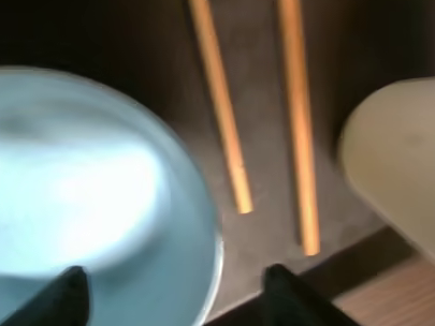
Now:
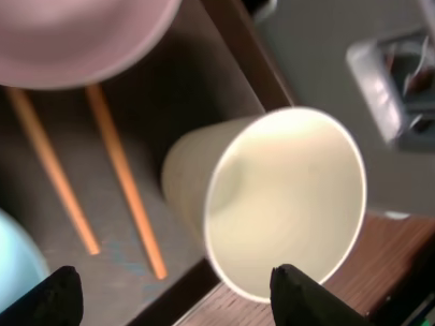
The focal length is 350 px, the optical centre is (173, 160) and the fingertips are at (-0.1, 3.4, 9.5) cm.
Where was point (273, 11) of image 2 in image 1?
out of view
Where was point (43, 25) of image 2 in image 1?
out of view
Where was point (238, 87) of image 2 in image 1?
out of view
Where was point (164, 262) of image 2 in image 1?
[320, 237]
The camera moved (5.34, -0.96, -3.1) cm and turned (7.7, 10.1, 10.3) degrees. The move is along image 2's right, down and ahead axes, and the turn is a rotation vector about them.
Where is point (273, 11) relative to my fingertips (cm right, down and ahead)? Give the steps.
In image 1: out of view, so can't triangulate
Depth ≈ 18.5 cm
Right of the camera = (x − centre x) × depth / focal length = (273 − 173) × 18.5 / 350 = 5.3 cm
Down from the camera = (y − centre y) × depth / focal length = (11 − 160) × 18.5 / 350 = -7.9 cm
From the fingertips = (right, down, depth) − fingertips = (5.3, -7.9, 18.5) − (-0.1, 3.4, 9.5) = (5.4, -11.3, 9.0) cm
Is that point where the fingertips would close? no
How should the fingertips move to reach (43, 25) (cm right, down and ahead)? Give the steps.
In image 1: out of view, so can't triangulate
Depth ≈ 16.5 cm
Right of the camera ≈ -6.2 cm
Down from the camera ≈ -6.5 cm
From the fingertips = (right, down, depth) − fingertips = (-6.2, -6.5, 16.5) − (-0.1, 3.4, 9.5) = (-6.1, -9.9, 7.0) cm
Is that point where the fingertips would close? no
